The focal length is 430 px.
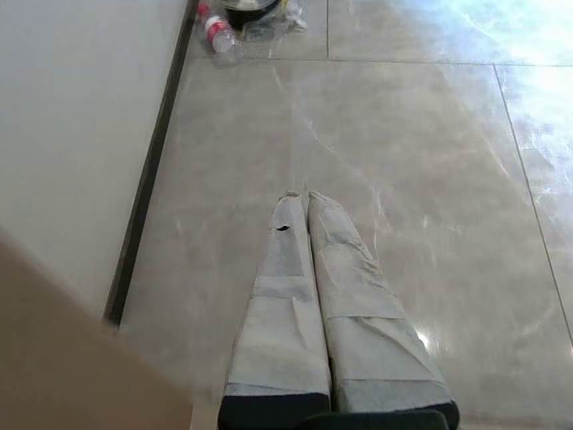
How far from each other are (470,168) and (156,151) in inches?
26.26

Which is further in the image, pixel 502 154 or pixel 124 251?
pixel 502 154

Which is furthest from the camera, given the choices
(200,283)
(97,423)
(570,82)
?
(570,82)

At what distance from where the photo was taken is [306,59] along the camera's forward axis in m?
1.111

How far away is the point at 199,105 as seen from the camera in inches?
40.34

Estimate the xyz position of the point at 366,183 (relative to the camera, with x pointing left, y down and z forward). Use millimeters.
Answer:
(-162, -64, 904)

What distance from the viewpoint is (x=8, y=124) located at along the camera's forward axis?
46.3 centimetres

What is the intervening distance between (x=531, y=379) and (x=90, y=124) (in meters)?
0.797

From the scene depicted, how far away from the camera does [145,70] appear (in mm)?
873

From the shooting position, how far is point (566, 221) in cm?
85.8

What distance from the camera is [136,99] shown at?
82.9 cm

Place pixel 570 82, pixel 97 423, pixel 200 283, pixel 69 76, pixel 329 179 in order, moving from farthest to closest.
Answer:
pixel 570 82 → pixel 329 179 → pixel 200 283 → pixel 69 76 → pixel 97 423

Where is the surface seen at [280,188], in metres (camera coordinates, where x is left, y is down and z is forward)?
(0.015, -0.054, 0.907)

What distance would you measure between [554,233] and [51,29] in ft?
2.961

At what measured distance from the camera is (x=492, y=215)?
863 mm

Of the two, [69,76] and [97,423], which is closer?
[97,423]

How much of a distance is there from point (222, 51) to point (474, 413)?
0.942 meters

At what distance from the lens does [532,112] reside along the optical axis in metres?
1.014

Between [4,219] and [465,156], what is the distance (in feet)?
2.793

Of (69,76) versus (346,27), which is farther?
(346,27)

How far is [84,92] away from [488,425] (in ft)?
2.575

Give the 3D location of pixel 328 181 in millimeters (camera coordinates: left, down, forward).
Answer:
(-84, -67, 905)

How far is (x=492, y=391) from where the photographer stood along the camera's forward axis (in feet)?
2.251
